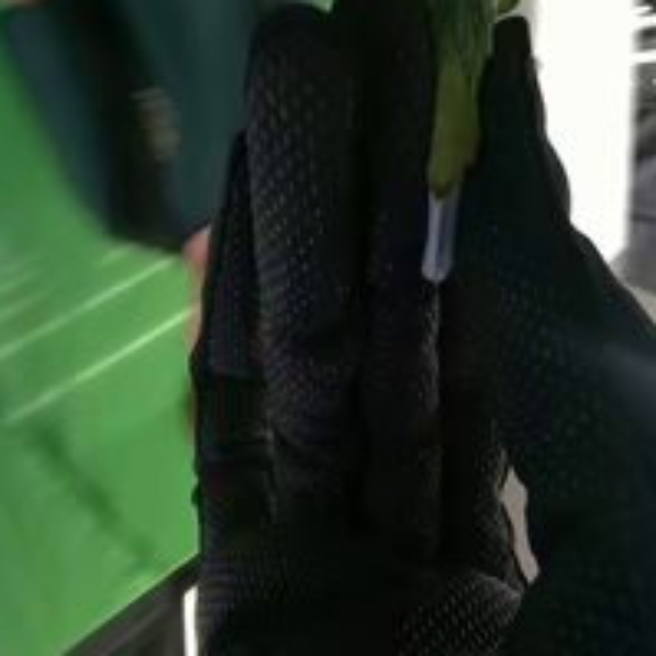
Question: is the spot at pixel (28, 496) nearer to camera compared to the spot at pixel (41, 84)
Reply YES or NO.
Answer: NO

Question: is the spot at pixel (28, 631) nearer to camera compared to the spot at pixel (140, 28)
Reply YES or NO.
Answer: NO

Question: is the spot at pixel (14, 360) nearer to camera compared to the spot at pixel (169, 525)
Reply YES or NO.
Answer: YES

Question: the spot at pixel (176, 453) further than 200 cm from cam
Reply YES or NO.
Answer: NO

